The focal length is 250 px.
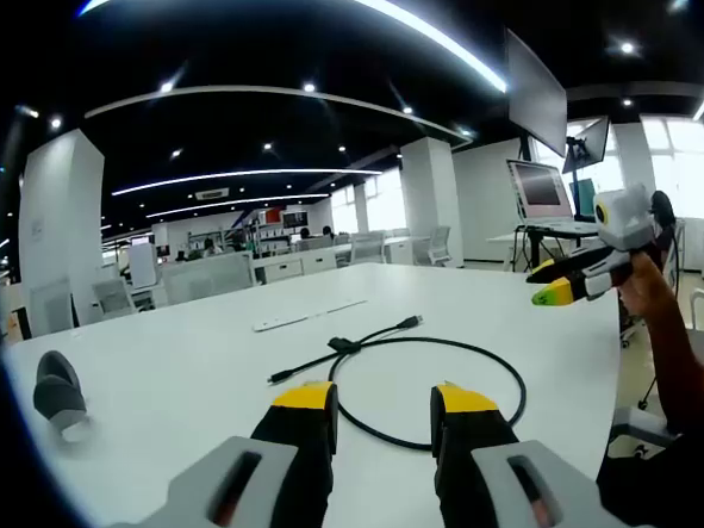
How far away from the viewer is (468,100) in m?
3.263

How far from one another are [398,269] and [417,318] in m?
0.655

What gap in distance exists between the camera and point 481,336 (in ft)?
1.175

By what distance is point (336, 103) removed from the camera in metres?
3.435

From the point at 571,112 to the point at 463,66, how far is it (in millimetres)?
2643

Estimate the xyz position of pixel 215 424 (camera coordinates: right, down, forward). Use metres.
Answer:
(-0.171, 0.189, 0.222)

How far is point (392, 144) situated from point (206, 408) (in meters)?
5.941

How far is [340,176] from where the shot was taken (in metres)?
6.680

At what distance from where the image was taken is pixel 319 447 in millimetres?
70

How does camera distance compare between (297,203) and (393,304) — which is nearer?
(393,304)

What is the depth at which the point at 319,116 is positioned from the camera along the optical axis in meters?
3.783

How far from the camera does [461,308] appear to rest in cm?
50.6

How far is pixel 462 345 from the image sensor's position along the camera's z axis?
0.337 m

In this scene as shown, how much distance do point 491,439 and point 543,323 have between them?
403mm

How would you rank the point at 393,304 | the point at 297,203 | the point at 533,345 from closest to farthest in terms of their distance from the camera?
1. the point at 533,345
2. the point at 393,304
3. the point at 297,203

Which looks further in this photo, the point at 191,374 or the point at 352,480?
the point at 191,374

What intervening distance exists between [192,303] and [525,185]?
1.457m

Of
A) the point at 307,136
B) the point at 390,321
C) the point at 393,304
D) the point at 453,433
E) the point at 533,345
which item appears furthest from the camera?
the point at 307,136

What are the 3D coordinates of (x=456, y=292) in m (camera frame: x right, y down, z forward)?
(0.278, 0.077, 0.628)

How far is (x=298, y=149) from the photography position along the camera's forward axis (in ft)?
16.516

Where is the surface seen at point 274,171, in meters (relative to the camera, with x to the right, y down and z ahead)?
(-1.890, -2.197, 5.544)

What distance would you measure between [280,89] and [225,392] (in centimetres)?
331.4

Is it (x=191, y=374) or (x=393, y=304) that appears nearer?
(x=191, y=374)
